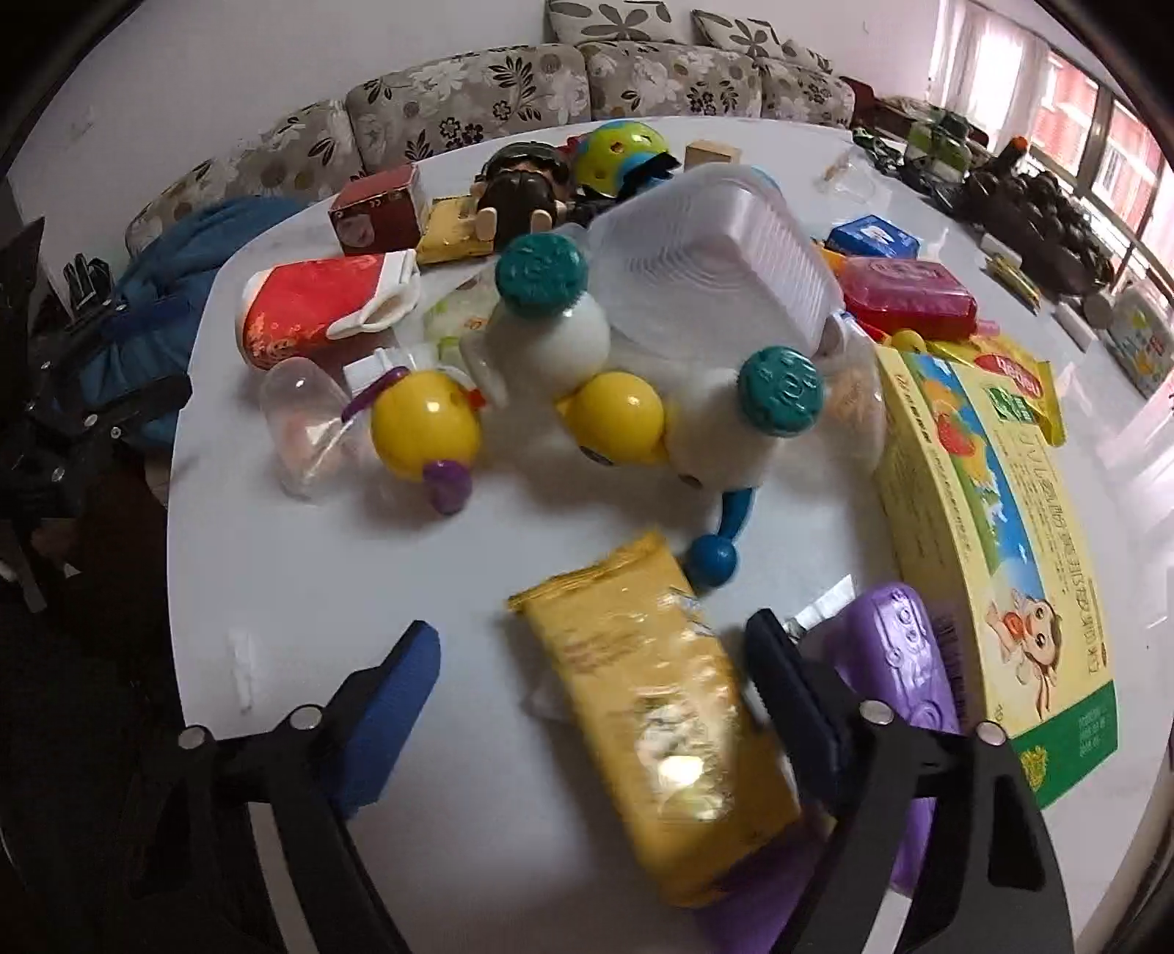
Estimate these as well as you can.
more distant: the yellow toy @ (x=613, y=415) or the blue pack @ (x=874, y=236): the blue pack
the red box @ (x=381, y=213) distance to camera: 20.1 centimeters
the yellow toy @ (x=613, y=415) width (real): 2.9 centimeters
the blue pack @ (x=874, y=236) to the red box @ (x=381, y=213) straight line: 29.9 centimeters
